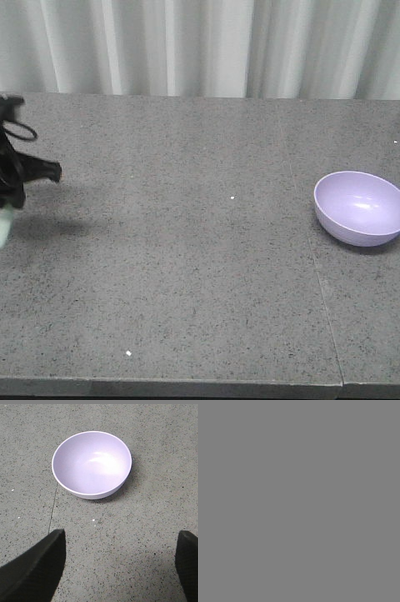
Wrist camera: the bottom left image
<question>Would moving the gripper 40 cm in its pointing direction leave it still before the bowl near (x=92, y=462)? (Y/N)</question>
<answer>N</answer>
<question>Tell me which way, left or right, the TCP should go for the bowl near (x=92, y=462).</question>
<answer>left</answer>
